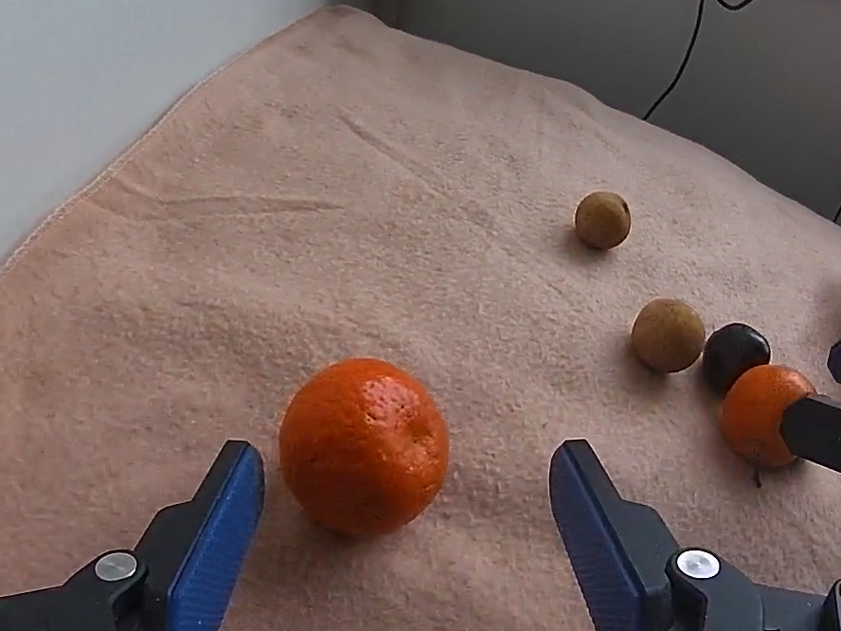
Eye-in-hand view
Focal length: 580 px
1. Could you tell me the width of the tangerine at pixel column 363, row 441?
3.8 centimeters
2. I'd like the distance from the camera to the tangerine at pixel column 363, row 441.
I'd say 11.7 centimeters.
